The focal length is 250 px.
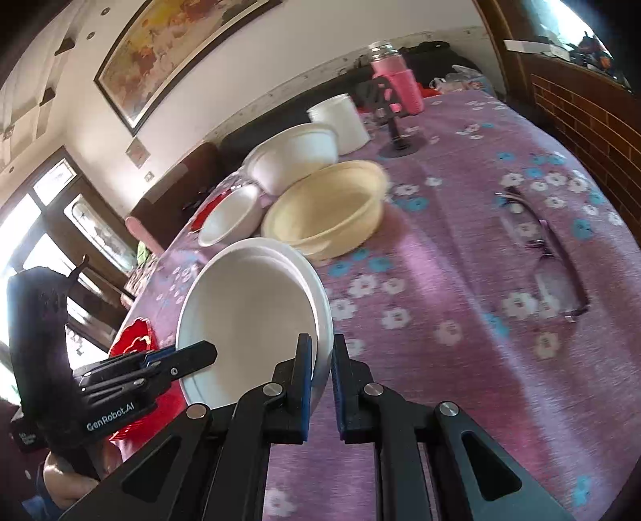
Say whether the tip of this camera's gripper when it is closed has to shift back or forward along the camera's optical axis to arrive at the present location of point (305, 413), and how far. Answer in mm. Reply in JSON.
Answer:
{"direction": "back", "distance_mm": 58}

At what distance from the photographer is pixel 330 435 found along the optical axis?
0.457 feet

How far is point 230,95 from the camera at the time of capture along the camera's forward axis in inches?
55.60

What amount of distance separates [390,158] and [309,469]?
0.392 metres

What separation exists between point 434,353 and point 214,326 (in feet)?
0.522

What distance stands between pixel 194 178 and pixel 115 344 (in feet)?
5.179

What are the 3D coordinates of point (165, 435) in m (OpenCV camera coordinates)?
(-0.045, 0.047, 0.051)

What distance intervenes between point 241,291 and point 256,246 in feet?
0.139

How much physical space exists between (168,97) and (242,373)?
92.96 inches

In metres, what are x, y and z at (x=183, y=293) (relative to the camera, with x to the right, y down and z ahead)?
(-0.232, 0.031, 0.385)

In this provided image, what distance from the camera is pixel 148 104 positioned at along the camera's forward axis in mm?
1424

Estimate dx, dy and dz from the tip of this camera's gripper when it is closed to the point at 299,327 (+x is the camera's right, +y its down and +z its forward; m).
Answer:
(-0.012, -0.005, 0.021)

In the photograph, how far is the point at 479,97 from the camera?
0.344 metres

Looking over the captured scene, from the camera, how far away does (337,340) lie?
11.2cm

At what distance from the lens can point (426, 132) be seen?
33.7 centimetres

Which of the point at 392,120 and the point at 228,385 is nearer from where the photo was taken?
the point at 228,385

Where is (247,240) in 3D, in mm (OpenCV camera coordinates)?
(-44, -23, 152)

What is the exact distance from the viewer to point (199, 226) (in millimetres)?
547

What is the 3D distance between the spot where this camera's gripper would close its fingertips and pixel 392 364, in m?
0.060

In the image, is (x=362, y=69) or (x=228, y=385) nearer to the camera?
(x=228, y=385)

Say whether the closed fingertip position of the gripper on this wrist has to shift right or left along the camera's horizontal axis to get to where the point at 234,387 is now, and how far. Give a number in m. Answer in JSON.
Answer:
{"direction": "left", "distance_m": 0.061}

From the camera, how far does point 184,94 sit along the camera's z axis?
4.549ft

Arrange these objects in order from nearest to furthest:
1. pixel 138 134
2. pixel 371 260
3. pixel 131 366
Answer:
pixel 131 366, pixel 371 260, pixel 138 134

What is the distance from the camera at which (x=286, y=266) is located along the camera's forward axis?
0.140 metres

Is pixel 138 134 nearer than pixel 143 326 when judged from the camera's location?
No

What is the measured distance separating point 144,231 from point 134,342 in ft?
4.196

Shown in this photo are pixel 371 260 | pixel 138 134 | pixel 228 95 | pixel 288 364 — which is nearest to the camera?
pixel 288 364
